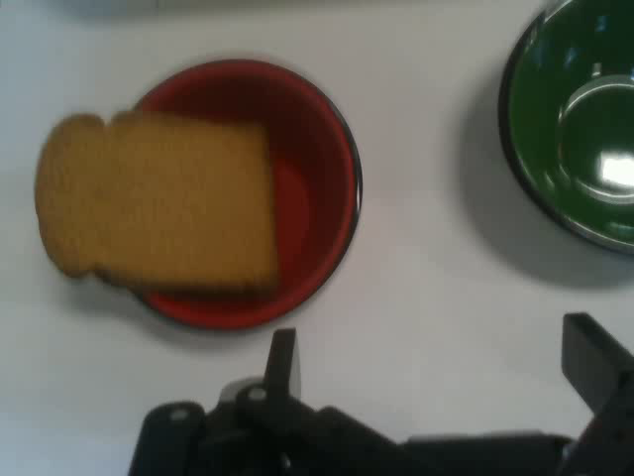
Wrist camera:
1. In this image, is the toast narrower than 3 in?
no
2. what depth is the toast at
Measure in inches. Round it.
14 in
